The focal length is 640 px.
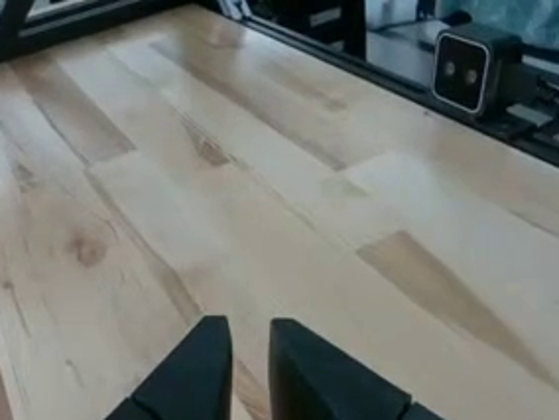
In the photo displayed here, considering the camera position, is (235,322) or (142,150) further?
(142,150)

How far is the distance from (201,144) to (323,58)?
0.172m

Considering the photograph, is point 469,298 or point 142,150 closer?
point 469,298

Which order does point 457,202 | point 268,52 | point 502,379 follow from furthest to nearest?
point 268,52
point 457,202
point 502,379

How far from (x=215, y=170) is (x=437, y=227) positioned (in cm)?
15.5

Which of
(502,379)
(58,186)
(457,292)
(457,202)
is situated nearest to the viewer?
(502,379)

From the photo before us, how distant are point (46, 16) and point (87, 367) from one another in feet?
1.874

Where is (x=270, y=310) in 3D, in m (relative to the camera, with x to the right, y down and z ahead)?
(-0.005, 0.050, 0.316)

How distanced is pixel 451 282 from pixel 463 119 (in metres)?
0.166

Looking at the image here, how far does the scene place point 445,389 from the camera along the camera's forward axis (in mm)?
268

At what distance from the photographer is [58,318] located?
32.1 cm

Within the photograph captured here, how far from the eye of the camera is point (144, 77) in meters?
0.597

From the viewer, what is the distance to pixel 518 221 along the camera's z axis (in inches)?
14.21

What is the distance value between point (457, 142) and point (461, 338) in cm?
17.7

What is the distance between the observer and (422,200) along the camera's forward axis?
38.6cm

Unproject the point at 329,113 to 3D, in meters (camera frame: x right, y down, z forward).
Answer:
(0.035, -0.072, 0.492)

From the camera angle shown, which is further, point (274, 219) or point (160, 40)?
point (160, 40)

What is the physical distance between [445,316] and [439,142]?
6.50 inches

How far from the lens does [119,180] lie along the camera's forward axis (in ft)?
1.447

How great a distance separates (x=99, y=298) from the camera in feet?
1.091

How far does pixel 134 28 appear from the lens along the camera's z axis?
732 mm

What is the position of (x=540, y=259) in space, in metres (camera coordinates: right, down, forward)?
(0.127, 0.025, 0.333)

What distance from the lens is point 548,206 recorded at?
0.371 m
